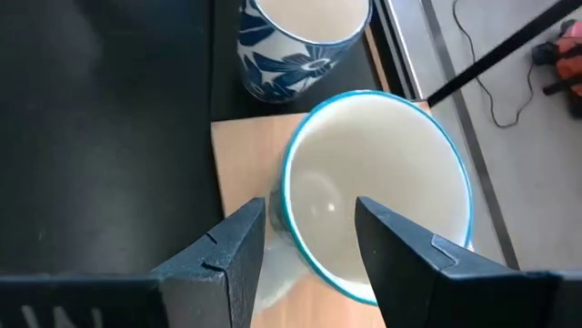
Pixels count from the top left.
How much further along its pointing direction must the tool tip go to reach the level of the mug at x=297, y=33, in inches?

4.1 in.

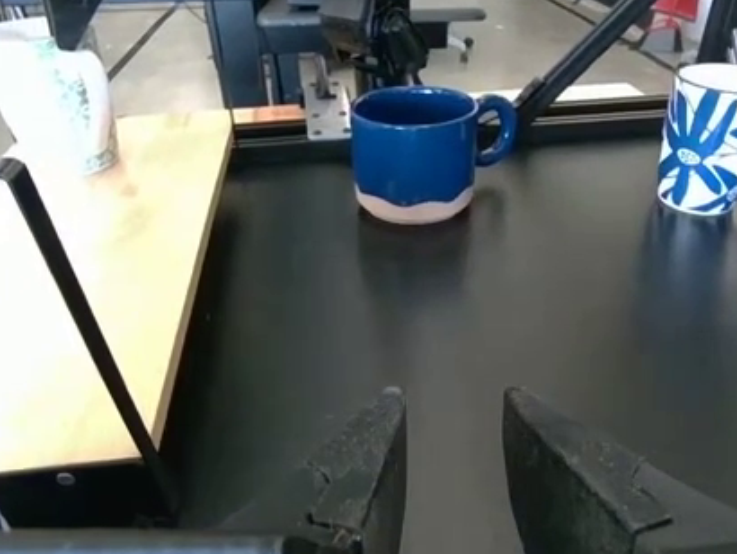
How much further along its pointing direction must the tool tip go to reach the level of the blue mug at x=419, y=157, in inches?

14.4 in.

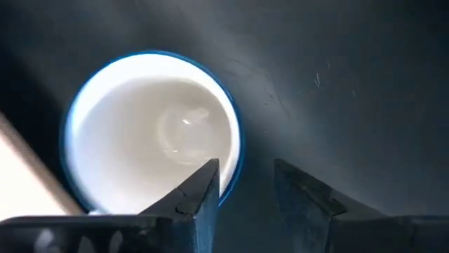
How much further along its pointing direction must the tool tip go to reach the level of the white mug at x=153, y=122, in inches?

2.8 in.

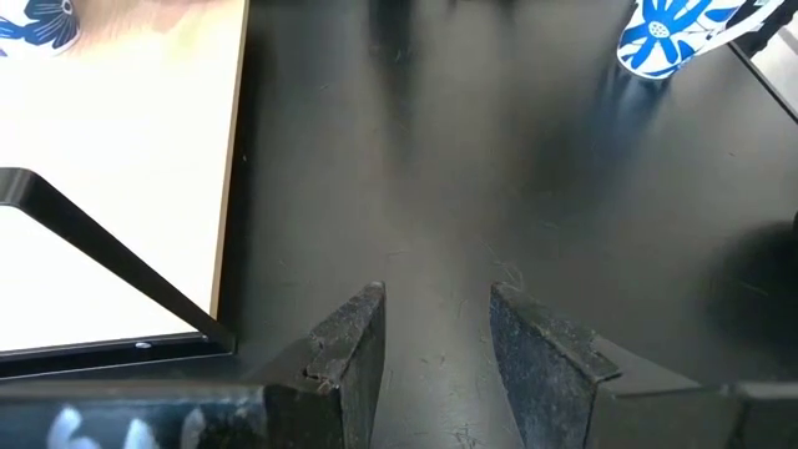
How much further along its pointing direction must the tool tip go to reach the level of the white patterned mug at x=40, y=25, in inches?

8.8 in.

